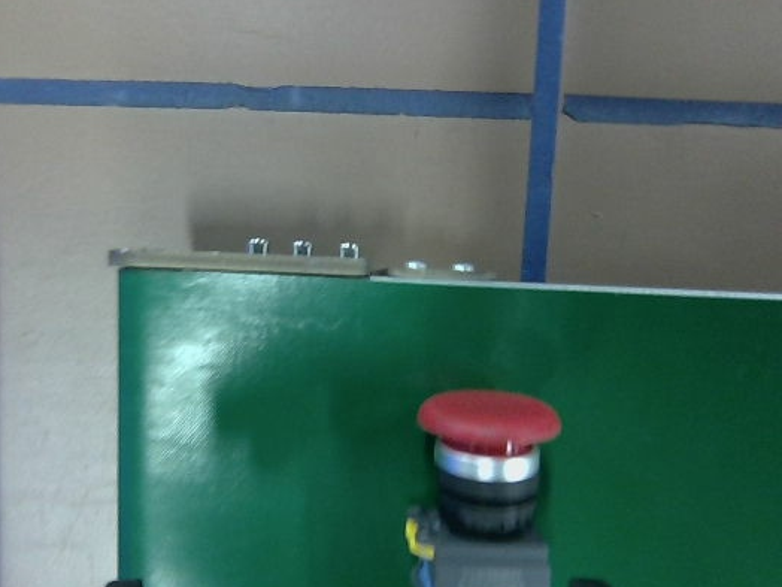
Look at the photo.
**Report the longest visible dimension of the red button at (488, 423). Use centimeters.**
Roughly 4.2 cm at its longest.

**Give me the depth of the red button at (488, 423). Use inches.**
8.0 in, roughly.

